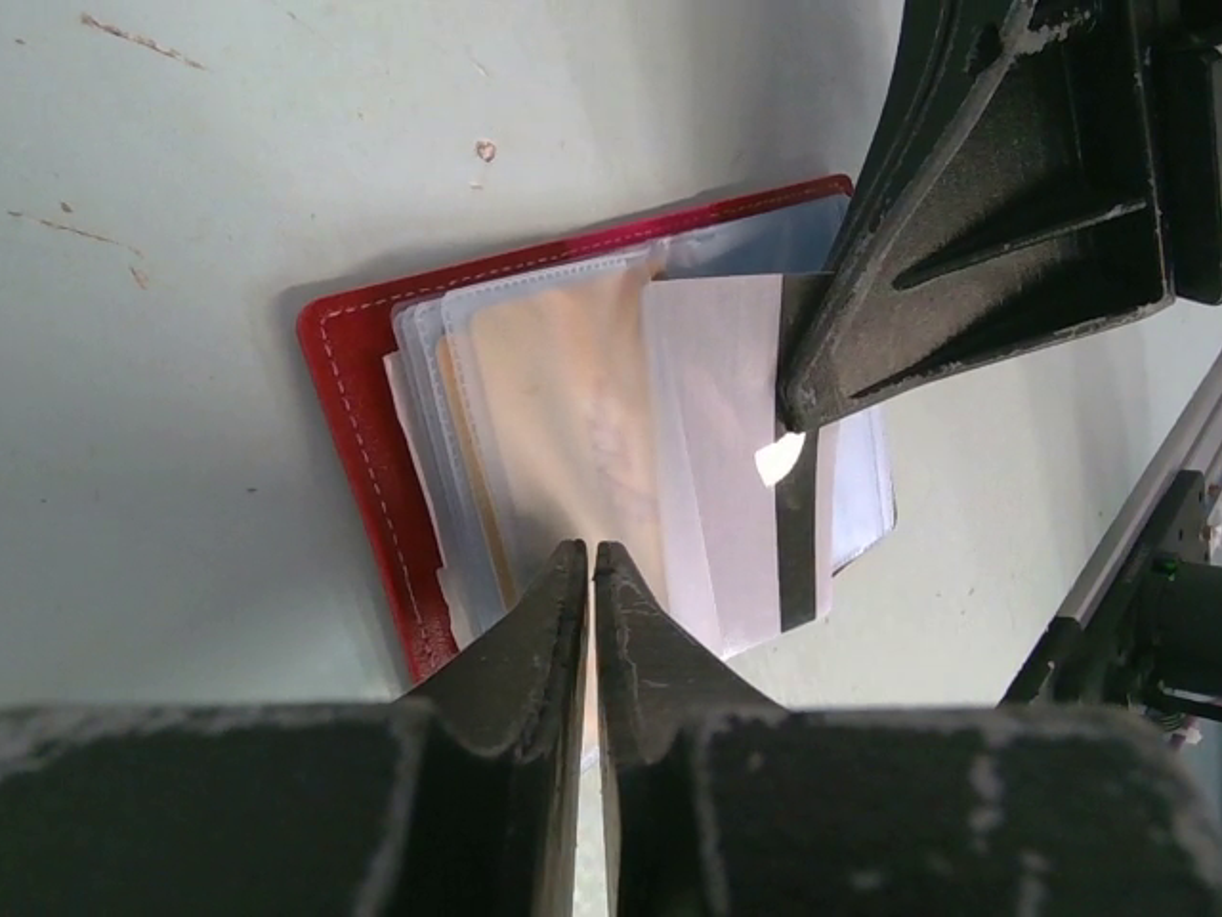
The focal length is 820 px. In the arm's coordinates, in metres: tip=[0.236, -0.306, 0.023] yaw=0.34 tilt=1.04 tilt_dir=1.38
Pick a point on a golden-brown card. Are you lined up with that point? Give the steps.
Golden-brown card: pixel (556, 402)
Going straight down, the gripper lands at: (526, 547)
Offset right in the picture ≈ -0.004 m
Offset up in the picture ≈ 0.029 m
Picture right, in the arm's axes = (cos(yaw), sin(yaw)) = (cos(0.34), sin(0.34)) = (0.943, 0.333)
Picture up, in the arm's axes = (-sin(yaw), cos(yaw)) = (-0.333, 0.943)
Move = offset right × picture right + offset up × picture up = -0.004 × (0.943, 0.333) + 0.029 × (-0.333, 0.943) = (-0.013, 0.026) m
New position = tip + move = (0.236, -0.306) + (-0.013, 0.026) = (0.223, -0.280) m
Length of the move = √((-0.013)² + 0.026²) = 0.029 m
Lined up (within 0.02 m)? 0.029 ≥ 0.02, so no
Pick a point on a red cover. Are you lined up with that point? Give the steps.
Red cover: pixel (356, 421)
Going straight down, the gripper lands at: (526, 547)
Offset right in the picture ≈ -0.038 m
Offset up in the picture ≈ 0.025 m
Picture right, in the arm's axes = (cos(yaw), sin(yaw)) = (cos(0.34), sin(0.34)) = (0.943, 0.333)
Picture up, in the arm's axes = (-sin(yaw), cos(yaw)) = (-0.333, 0.943)
Move = offset right × picture right + offset up × picture up = -0.038 × (0.943, 0.333) + 0.025 × (-0.333, 0.943) = (-0.044, 0.011) m
New position = tip + move = (0.236, -0.306) + (-0.044, 0.011) = (0.192, -0.295) m
Length of the move = √((-0.044)² + 0.011²) = 0.045 m
Lined up (within 0.02 m)? 0.045 ≥ 0.02, so no
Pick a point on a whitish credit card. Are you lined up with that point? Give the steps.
Whitish credit card: pixel (728, 478)
Going straight down, the gripper lands at: (526, 547)
Offset right in the picture ≈ 0.044 m
Offset up in the picture ≈ 0.013 m
Picture right, in the arm's axes = (cos(yaw), sin(yaw)) = (cos(0.34), sin(0.34)) = (0.943, 0.333)
Picture up, in the arm's axes = (-sin(yaw), cos(yaw)) = (-0.333, 0.943)
Move = offset right × picture right + offset up × picture up = 0.044 × (0.943, 0.333) + 0.013 × (-0.333, 0.943) = (0.037, 0.027) m
New position = tip + move = (0.236, -0.306) + (0.037, 0.027) = (0.273, -0.279) m
Length of the move = √(0.037² + 0.027²) = 0.046 m
Lined up (within 0.02 m)? 0.046 ≥ 0.02, so no
